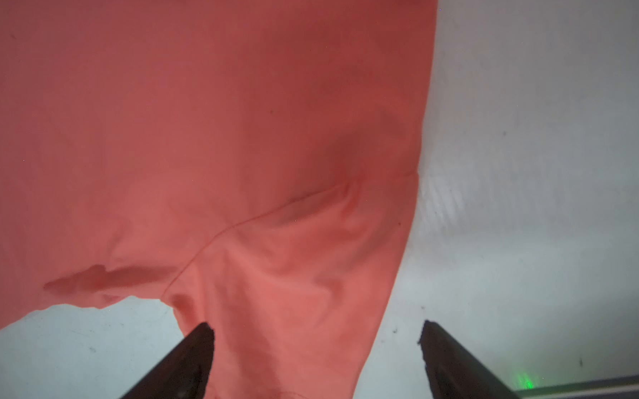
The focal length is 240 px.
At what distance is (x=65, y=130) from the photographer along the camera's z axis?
0.481 feet

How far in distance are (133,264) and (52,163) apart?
0.080 metres

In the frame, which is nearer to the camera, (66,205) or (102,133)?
(102,133)

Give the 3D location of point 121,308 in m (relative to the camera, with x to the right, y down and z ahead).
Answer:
(-0.156, 0.081, 0.188)

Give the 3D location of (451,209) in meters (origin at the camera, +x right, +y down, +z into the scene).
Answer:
(0.067, 0.005, 0.123)

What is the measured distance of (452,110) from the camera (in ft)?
0.361

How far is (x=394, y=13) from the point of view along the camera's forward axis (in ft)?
0.335

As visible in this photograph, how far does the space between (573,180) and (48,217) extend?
12.52 inches

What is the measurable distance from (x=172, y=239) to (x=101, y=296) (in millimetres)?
85

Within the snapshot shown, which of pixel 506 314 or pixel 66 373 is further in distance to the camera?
pixel 66 373

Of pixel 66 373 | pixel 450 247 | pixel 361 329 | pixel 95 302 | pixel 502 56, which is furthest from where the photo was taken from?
pixel 66 373

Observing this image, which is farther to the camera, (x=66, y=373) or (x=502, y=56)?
(x=66, y=373)

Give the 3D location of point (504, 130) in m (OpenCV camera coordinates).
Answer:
(0.083, -0.029, 0.109)

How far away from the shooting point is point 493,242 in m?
0.125

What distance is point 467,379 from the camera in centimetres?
6.8

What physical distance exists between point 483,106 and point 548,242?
72 mm

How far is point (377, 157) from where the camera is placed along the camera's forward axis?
0.399ft

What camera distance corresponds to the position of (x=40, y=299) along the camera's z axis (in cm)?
20.2

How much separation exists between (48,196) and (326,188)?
19.6 centimetres

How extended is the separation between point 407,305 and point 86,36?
8.98 inches

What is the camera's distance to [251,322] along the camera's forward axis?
0.167 m

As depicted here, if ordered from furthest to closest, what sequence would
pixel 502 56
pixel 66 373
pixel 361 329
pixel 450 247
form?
pixel 66 373, pixel 361 329, pixel 450 247, pixel 502 56

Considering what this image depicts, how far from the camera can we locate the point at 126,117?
0.450 feet
